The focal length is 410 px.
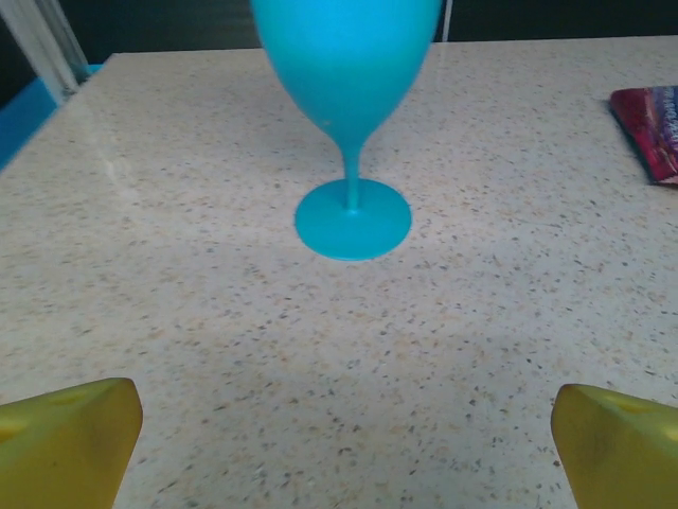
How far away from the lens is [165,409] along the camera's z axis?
18.7 centimetres

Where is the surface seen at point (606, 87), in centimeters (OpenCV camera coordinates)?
(24.2, -15.0, 36.8)

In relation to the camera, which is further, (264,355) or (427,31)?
(264,355)

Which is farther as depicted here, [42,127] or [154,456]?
[42,127]

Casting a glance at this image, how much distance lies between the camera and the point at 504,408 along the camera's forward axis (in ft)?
0.594

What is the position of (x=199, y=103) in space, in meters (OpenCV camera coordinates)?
(-0.129, -0.140, 0.381)

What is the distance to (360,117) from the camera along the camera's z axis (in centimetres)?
18.9

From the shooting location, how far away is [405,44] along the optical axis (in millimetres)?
157

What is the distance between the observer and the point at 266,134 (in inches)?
13.35

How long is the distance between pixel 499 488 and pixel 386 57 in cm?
17.4

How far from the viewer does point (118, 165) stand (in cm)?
31.9

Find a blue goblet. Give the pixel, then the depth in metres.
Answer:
(350,64), 0.159 metres

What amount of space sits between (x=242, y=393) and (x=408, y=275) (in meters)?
0.108

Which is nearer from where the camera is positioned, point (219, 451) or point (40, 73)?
point (219, 451)

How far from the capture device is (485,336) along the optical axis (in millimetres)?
206

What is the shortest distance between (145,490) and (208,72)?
390mm

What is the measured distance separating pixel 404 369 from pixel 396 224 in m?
0.097

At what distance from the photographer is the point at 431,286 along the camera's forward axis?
22.8 cm
